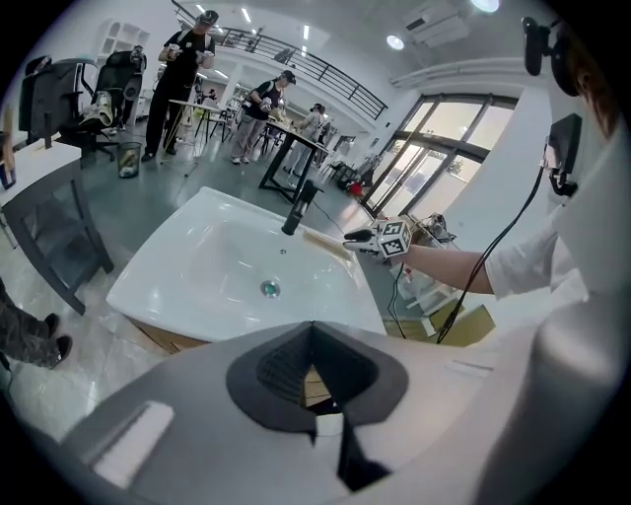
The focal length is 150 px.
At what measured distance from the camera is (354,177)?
4.23 metres

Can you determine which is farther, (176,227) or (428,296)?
(428,296)

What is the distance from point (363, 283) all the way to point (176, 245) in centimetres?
52.4

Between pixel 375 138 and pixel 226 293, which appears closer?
pixel 226 293

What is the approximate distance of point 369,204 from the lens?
12.765ft

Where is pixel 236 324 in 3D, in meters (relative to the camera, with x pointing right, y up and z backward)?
(-0.130, -0.121, -0.217)

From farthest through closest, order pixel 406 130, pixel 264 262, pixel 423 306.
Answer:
pixel 406 130 > pixel 423 306 > pixel 264 262

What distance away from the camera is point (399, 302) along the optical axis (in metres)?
1.47

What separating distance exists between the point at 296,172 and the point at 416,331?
10.347 ft

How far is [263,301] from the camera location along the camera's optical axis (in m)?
0.28

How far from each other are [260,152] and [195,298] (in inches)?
140.98

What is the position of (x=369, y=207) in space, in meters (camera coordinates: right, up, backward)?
(1.467, 1.174, -3.782)

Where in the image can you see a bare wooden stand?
(163, 339)

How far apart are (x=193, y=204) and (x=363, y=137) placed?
232.87 inches

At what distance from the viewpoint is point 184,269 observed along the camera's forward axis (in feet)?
0.73

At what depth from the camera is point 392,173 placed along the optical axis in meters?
3.40

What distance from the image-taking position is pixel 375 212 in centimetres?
362.5

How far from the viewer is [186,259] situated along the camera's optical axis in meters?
0.24
